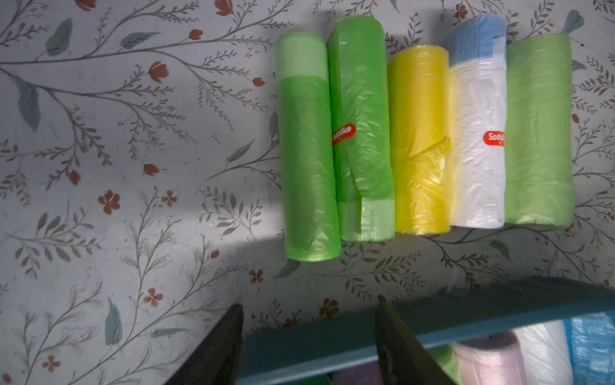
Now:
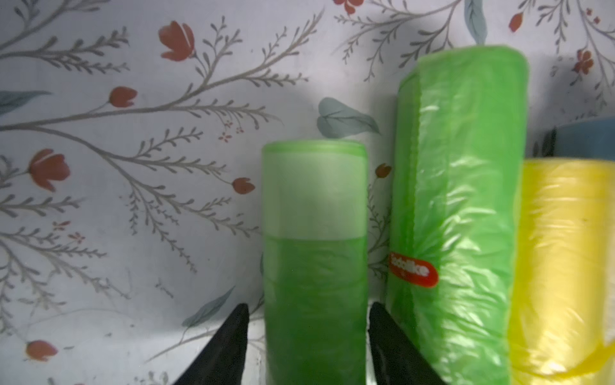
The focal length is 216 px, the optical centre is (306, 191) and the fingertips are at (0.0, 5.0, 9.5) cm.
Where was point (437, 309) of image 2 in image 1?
[356, 145]
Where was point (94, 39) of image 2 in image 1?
[183, 6]
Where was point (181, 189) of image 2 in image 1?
[225, 83]
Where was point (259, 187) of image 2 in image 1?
[267, 82]
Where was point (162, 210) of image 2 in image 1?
[215, 95]
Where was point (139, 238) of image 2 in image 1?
[203, 110]
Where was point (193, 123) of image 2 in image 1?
[231, 48]
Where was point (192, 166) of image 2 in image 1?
[231, 71]
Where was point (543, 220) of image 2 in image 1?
[412, 78]
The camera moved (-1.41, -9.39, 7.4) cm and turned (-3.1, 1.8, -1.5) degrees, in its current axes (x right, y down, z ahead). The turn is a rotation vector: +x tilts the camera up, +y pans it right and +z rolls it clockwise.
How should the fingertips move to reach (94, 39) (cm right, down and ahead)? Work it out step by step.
Same point in image 1: (183, 6)
Lens distortion: small
Corrected for the turn = (183, 6) rotated by (3.1, -1.8, 1.5) degrees = (173, -23)
Shift in x = 173 − 94 = 79 px
Pixels from centre = 173 − 306 = -133 px
Depth = (focal length × move right − pixels from centre × move ahead) / shift = (216 × (-1.41) − (-133) × 7.4) / 79 = (-304.56 − (-984.2)) / 79 = 679.64 / 79 = 8.6 cm
Right of the camera ≈ -8.5 cm
Down from the camera ≈ -5.7 cm
From the fingertips = (right, down, depth) − fingertips = (-8.5, -5.7, 8.6) − (0.0, 5.0, 9.5) = (-8.5, -10.7, -0.9) cm
Would closing now pinch that exact spot? no
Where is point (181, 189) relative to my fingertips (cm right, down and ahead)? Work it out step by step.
Same point in image 1: (225, 83)
Lens distortion: small, but non-square pixels can throw off triangulation
Depth ≈ 9.7 cm
Right of the camera = (x − centre x) × depth / focal length = (181 − 306) × 9.7 / 216 = -5.6 cm
Down from the camera = (y − centre y) × depth / focal length = (189 − 191) × 9.7 / 216 = -0.1 cm
From the fingertips = (right, down, depth) − fingertips = (-5.6, -0.1, 9.7) − (0.0, 5.0, 9.5) = (-5.6, -5.1, 0.2) cm
Would closing now pinch that exact spot? no
